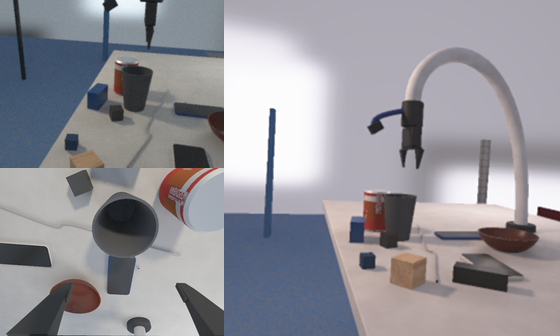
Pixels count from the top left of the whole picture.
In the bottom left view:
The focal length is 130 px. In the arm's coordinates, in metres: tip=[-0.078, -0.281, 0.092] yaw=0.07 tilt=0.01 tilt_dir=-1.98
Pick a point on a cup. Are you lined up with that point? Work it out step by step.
Cup: at (125, 226)
Going straight down, the gripper lands at: (118, 218)
Offset right in the picture ≈ 0.012 m
Offset up in the picture ≈ -0.008 m
Picture right, in the arm's axes = (cos(yaw), sin(yaw)) = (cos(0.07), sin(0.07)) = (0.998, 0.070)
Picture up, in the arm's axes = (-sin(yaw), cos(yaw)) = (-0.070, 0.998)
Move = offset right * picture right + offset up * picture up = 0.012 * (0.998, 0.070) + (-0.008) * (-0.070, 0.998) = (0.013, -0.007) m
Goal = tip + move = (-0.078, -0.281) + (0.013, -0.007) = (-0.065, -0.288) m
Distance to move = sqrt(0.013^2 + (-0.007)^2) = 0.015 m
Lined up (within 0.02 m)? 0.015 < 0.02, so yes
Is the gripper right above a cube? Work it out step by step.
Cube: at (80, 182)
Going straight down, the gripper lands at: (118, 218)
Offset right in the picture ≈ -0.064 m
Offset up in the picture ≈ 0.068 m
Picture right, in the arm's axes = (cos(yaw), sin(yaw)) = (cos(0.07), sin(0.07)) = (0.998, 0.070)
Picture up, in the arm's axes = (-sin(yaw), cos(yaw)) = (-0.070, 0.998)
Move = offset right * picture right + offset up * picture up = -0.064 * (0.998, 0.070) + 0.068 * (-0.070, 0.998) = (-0.069, 0.063) m
Goal = tip + move = (-0.078, -0.281) + (-0.069, 0.063) = (-0.147, -0.218) m
Distance to move = sqrt((-0.069)^2 + 0.063^2) = 0.093 m
Lined up (within 0.02 m)? 0.093 >= 0.02, so no
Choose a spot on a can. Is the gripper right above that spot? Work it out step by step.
Can: at (195, 197)
Going straight down, the gripper lands at: (118, 218)
Offset right in the picture ≈ 0.079 m
Offset up in the picture ≈ 0.061 m
Picture right, in the arm's axes = (cos(yaw), sin(yaw)) = (cos(0.07), sin(0.07)) = (0.998, 0.070)
Picture up, in the arm's axes = (-sin(yaw), cos(yaw)) = (-0.070, 0.998)
Move = offset right * picture right + offset up * picture up = 0.079 * (0.998, 0.070) + 0.061 * (-0.070, 0.998) = (0.075, 0.066) m
Goal = tip + move = (-0.078, -0.281) + (0.075, 0.066) = (-0.003, -0.215) m
Distance to move = sqrt(0.075^2 + 0.066^2) = 0.100 m
Lined up (within 0.02 m)? 0.100 >= 0.02, so no
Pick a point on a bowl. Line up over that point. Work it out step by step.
Bowl: at (81, 297)
Going straight down, the gripper lands at: (118, 218)
Offset right in the picture ≈ -0.110 m
Offset up in the picture ≈ -0.254 m
Picture right, in the arm's axes = (cos(yaw), sin(yaw)) = (cos(0.07), sin(0.07)) = (0.998, 0.070)
Picture up, in the arm's axes = (-sin(yaw), cos(yaw)) = (-0.070, 0.998)
Move = offset right * picture right + offset up * picture up = -0.110 * (0.998, 0.070) + (-0.254) * (-0.070, 0.998) = (-0.092, -0.261) m
Goal = tip + move = (-0.078, -0.281) + (-0.092, -0.261) = (-0.170, -0.542) m
Distance to move = sqrt((-0.092)^2 + (-0.261)^2) = 0.277 m
Lined up to begin with (within 0.02 m)? 0.277 >= 0.02, so no
